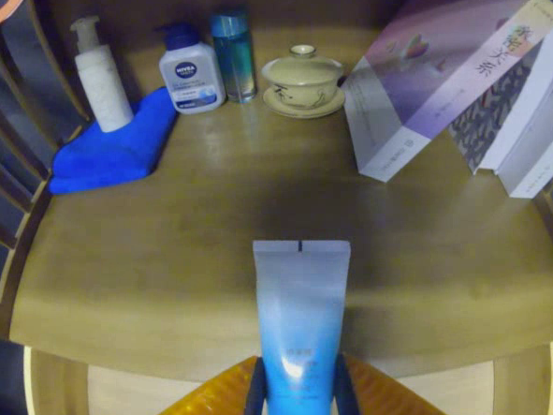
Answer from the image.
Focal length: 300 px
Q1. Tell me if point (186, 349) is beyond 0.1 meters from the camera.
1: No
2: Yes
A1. 2

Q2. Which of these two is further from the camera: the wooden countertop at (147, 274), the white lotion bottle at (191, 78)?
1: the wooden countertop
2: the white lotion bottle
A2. 2

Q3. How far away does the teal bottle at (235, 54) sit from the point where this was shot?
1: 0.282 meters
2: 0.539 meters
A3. 1

